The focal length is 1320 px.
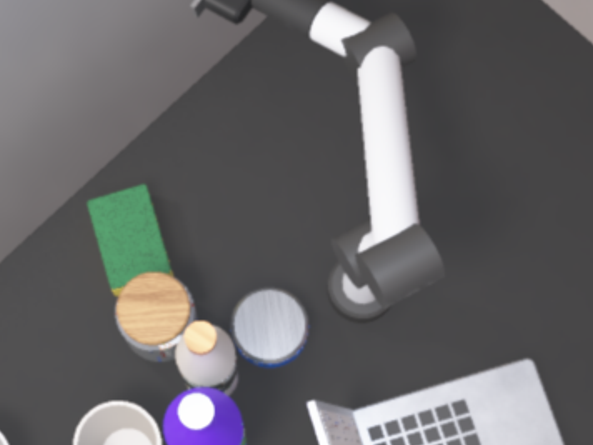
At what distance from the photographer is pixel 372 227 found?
1.26m

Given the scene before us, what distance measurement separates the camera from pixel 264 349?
1444mm

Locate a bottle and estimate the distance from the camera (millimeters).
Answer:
(205,434), 1206 millimeters

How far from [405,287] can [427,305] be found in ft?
0.94

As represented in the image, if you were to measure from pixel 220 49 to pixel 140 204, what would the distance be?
1.861 feet

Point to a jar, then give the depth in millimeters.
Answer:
[154, 315], 1385 millimeters

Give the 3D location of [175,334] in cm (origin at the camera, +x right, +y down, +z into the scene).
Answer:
(-12.6, 11.7, 138.1)

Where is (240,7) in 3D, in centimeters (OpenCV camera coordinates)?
(-6.1, -23.3, 144.7)

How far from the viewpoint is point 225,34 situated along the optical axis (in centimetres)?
196.1

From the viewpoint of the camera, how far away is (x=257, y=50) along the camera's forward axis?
1.57 meters

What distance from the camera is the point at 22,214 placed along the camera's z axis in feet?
6.10

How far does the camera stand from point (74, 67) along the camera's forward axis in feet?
5.33

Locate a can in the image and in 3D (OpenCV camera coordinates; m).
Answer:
[269, 327], at (-0.030, 0.115, 1.450)

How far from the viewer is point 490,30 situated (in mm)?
1584

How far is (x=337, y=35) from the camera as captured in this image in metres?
1.41
